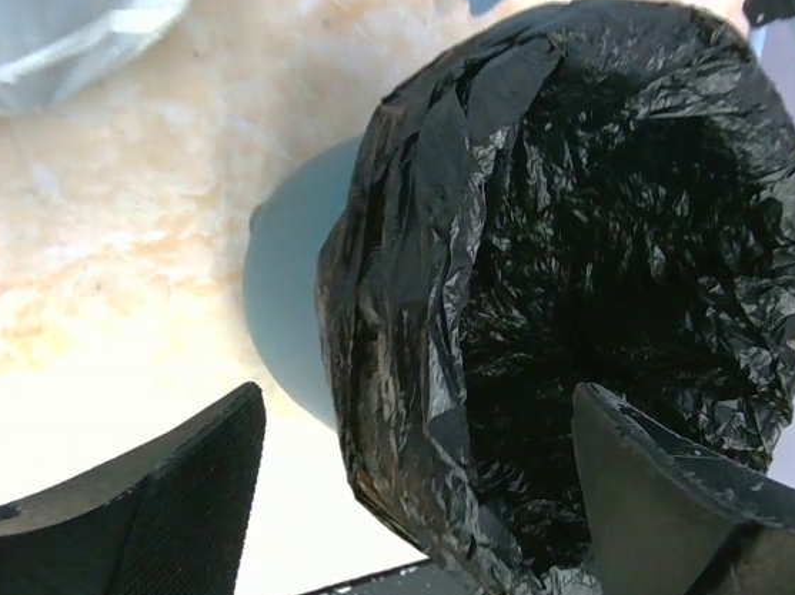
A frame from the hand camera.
the trash bin located at column 290, row 280 left/right of gripper	left
